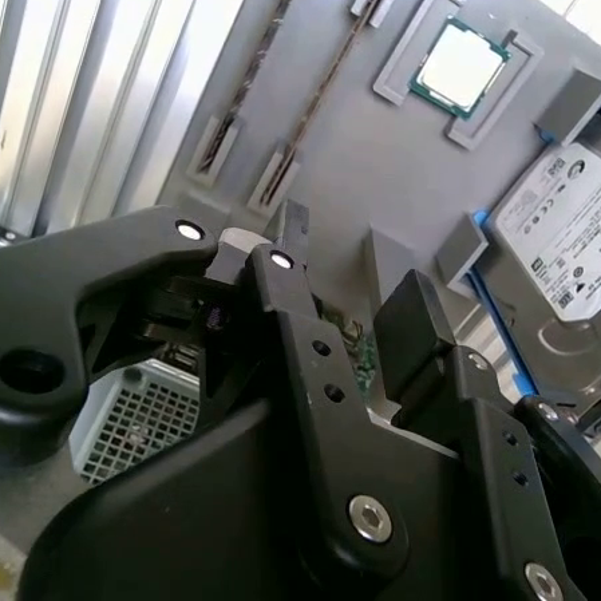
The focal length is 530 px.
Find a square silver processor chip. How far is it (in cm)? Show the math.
Location: (462, 64)
Edges: (429, 52), (487, 88)
Size in pixels = √((487 − 429)² + (88 − 52)²) = 68 px
True size ≈ 3.5 cm
Distance from the camera = focal length × true size ÷ size in pixels = 530 × 3.5 ÷ 68 = 27.3 cm
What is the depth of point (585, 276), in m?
0.219
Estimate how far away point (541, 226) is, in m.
0.258
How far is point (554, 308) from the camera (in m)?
0.227
